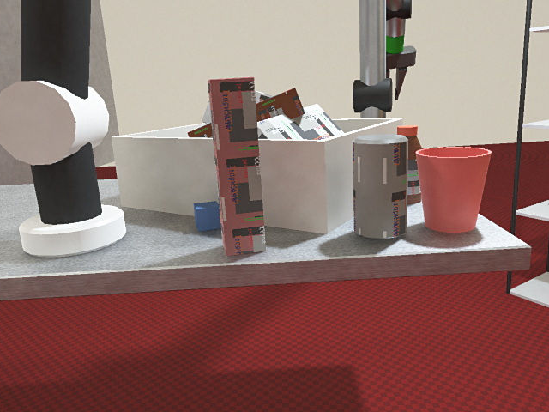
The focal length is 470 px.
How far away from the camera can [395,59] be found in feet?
4.07

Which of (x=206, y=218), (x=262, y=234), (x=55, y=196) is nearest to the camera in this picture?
(x=262, y=234)

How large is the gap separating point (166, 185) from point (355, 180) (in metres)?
0.32

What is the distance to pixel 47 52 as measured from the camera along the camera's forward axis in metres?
0.54

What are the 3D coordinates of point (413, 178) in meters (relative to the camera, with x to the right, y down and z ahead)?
(0.212, -0.042, 0.708)

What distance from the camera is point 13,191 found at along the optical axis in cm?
100.3

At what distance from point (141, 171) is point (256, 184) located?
0.31m

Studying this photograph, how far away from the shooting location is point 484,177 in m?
0.56

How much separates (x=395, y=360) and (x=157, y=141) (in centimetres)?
98.0

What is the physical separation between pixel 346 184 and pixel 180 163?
0.26 m

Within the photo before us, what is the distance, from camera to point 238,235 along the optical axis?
1.779ft

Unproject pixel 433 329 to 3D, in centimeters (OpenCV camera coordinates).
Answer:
(51.3, 39.7, 149.9)

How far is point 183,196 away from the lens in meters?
0.73

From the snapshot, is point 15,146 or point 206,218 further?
point 206,218

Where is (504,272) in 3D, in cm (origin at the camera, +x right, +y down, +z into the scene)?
(93.6, 27.0, 188.3)

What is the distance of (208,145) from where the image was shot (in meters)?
0.68

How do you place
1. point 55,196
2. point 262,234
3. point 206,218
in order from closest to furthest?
point 262,234 < point 55,196 < point 206,218

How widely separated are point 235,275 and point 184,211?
0.24 meters

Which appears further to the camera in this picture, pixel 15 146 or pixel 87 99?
pixel 87 99

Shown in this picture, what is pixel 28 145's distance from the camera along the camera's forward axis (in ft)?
1.81

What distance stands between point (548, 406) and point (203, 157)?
1045mm

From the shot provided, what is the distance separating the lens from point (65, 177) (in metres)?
0.58

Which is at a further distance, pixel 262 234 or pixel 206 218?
pixel 206 218
